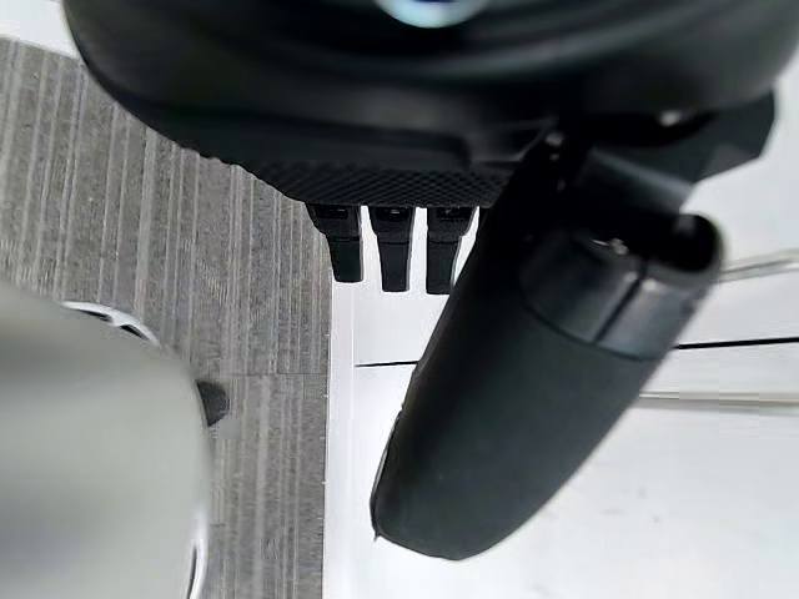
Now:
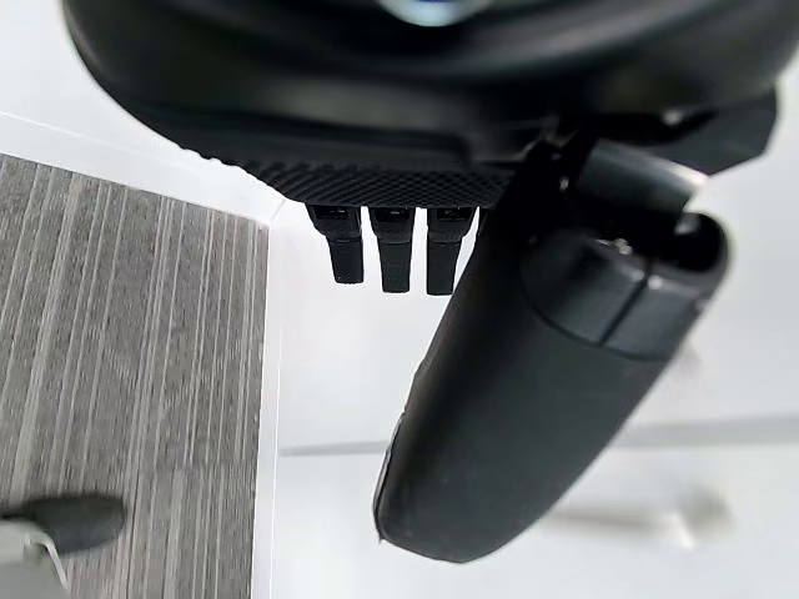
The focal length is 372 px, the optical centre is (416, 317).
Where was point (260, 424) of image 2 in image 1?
[331, 342]
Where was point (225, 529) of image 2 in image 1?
[305, 429]
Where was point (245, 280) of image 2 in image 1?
hidden
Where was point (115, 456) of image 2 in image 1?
[213, 360]
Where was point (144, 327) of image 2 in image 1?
[228, 244]
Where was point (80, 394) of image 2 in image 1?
[179, 302]
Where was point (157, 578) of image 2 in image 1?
[251, 465]
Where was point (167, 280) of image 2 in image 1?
[246, 199]
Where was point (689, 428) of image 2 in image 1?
out of view
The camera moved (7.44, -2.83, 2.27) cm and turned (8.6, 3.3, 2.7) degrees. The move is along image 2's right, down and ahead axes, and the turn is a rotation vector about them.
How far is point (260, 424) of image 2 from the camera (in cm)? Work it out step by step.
Match in image 1: (331, 342)
Lens distortion: small
Corrected for the turn = (331, 342) rotated by (-8.6, -3.3, -2.7) degrees = (309, 405)
Parallax in x = 309 - 260 = 49 px
Pixels from centre = 309 - 416 = -107 px
Depth = (focal length * move right - pixels from centre * move ahead) / parallax = (372 * 7.44 - (-107) * 2.27) / 49 = (2767.68 - (-242.89)) / 49 = 3010.57 / 49 = 61.4 cm
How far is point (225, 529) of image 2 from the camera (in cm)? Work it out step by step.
Match in image 1: (305, 429)
Lens distortion: small
Corrected for the turn = (305, 429) rotated by (-8.6, -3.3, -2.7) degrees = (281, 502)
Parallax in x = 281 - 225 = 56 px
Pixels from centre = 281 - 416 = -135 px
Depth = (focal length * move right - pixels from centre * move ahead) / parallax = (372 * 7.44 - (-135) * 2.27) / 56 = (2767.68 - (-306.45)) / 56 = 3074.13 / 56 = 54.9 cm
